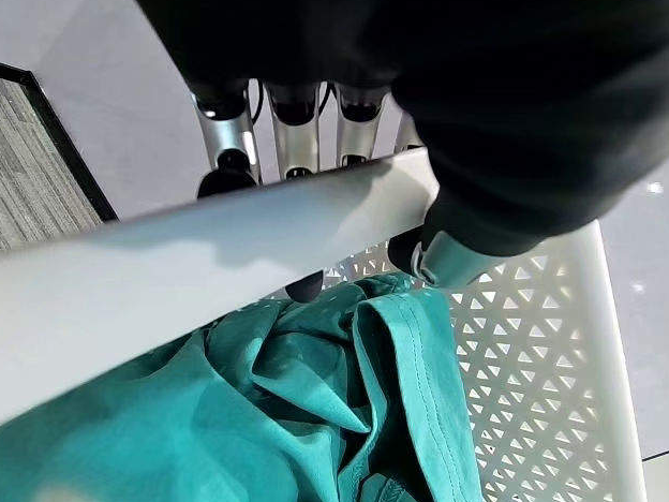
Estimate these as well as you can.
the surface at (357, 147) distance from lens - 136mm.
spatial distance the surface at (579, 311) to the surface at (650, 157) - 146mm.
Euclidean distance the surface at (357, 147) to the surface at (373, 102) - 23mm.
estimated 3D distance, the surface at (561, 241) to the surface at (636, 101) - 150mm.
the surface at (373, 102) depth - 115mm.
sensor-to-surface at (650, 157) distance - 66mm.
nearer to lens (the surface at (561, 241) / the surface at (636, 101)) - The surface at (636, 101).
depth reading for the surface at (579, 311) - 182mm.
